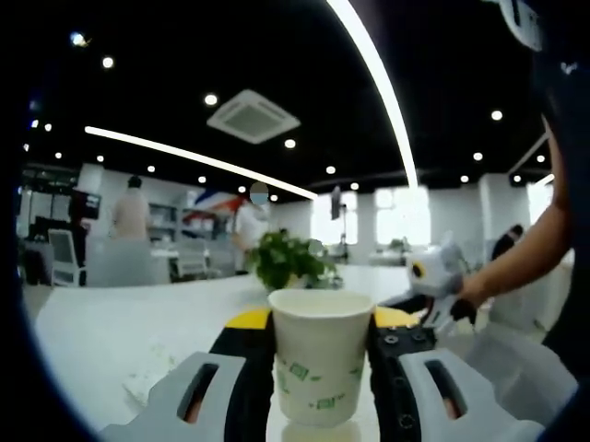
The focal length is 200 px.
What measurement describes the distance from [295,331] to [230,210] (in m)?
6.360

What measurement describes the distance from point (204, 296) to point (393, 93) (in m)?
2.341

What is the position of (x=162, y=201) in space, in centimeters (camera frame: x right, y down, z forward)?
(-394.0, -65.7, 390.8)

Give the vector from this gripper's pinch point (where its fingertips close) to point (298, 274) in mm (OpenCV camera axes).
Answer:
(-67, 144, 652)

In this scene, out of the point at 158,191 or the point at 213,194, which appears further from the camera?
the point at 213,194

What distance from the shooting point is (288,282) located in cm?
76.6

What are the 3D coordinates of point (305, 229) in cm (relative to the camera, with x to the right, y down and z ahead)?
(-31.5, 9.8, 626.0)

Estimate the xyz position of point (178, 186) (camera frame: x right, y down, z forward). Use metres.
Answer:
(-3.739, -1.096, 4.326)

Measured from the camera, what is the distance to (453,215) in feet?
14.194

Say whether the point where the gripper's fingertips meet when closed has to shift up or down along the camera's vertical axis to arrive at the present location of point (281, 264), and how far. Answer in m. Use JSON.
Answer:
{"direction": "down", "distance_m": 0.094}

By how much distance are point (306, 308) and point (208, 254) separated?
304.5 cm

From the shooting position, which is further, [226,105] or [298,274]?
[226,105]

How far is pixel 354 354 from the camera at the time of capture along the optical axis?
8.4 cm

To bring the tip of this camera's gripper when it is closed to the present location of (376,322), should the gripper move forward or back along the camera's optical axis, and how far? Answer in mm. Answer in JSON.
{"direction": "back", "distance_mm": 39}

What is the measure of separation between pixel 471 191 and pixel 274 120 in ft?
16.975

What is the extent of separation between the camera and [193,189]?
474.9cm

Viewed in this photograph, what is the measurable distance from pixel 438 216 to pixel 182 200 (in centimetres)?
693.1

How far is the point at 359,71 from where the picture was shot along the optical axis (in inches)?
65.67

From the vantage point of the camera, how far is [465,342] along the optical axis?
1.114 ft

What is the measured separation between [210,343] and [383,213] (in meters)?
5.391

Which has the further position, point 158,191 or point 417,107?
point 158,191

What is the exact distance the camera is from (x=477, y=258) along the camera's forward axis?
12.488 feet

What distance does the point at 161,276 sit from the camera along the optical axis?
81.76 inches

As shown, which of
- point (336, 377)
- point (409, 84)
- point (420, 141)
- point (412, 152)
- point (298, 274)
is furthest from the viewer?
point (412, 152)

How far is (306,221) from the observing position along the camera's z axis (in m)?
6.292

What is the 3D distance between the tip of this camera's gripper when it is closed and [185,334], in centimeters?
50.9

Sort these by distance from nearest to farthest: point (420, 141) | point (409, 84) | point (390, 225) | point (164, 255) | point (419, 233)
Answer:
point (409, 84), point (164, 255), point (420, 141), point (419, 233), point (390, 225)
